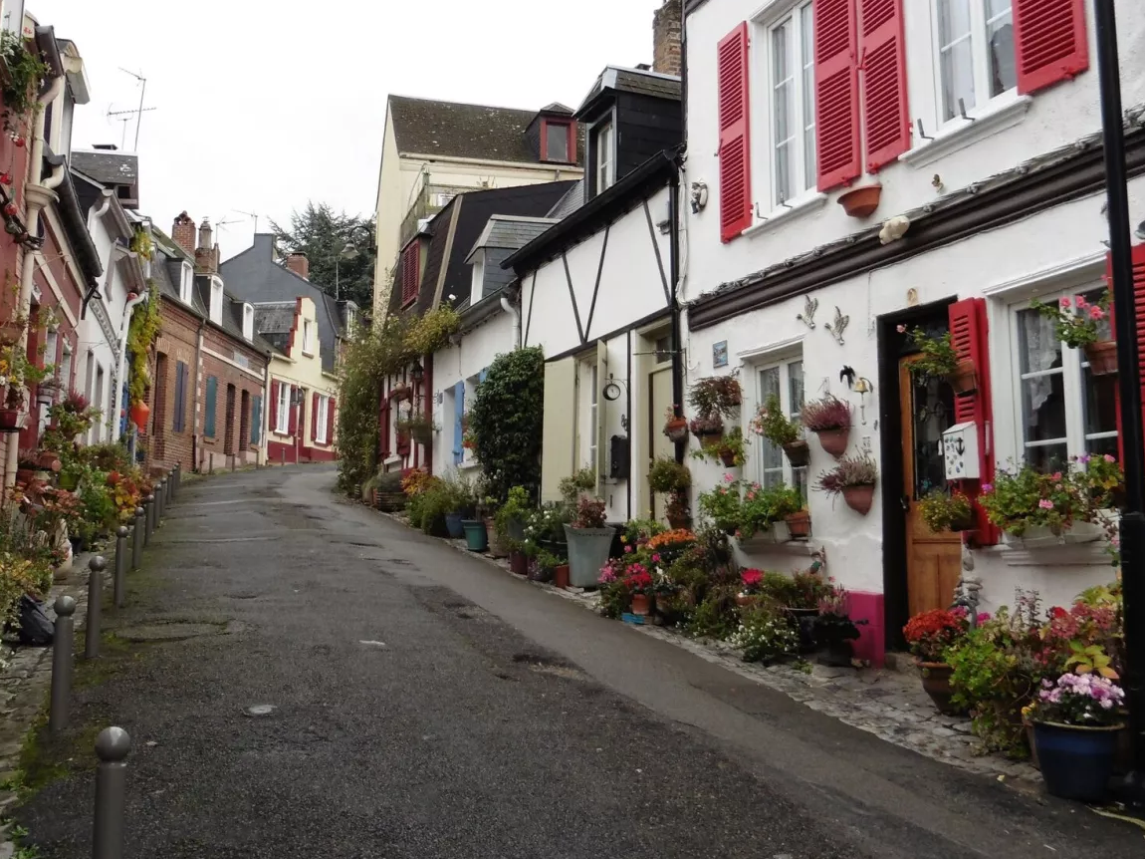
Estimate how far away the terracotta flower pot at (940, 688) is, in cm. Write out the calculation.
Endpoints: (933, 661), (948, 715)
Actual span ≈ 29.4 cm
Span in the image = √((948 - 933)² + (715 - 661)²) = 56 px
Focal length ≈ 1230 px
Depth = focal length × actual span / span in the image = 1230 × 29.4 / 56 = 645.8 cm
